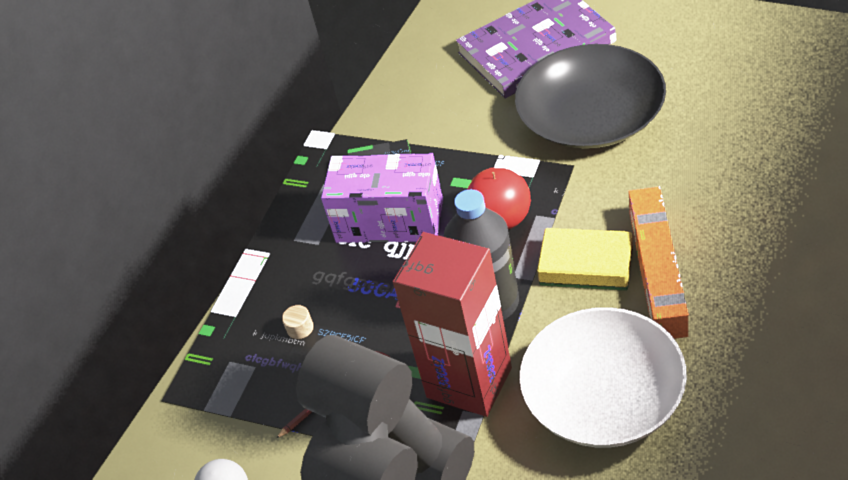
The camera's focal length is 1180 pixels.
Judging by eye, the sponge near [585, 259] is 4 feet from the camera.
The actual distance between the cylinder near [297, 322] and the sponge near [585, 259] is close to 1 foot.
The box near [454, 322] is at a depth of 4 feet.
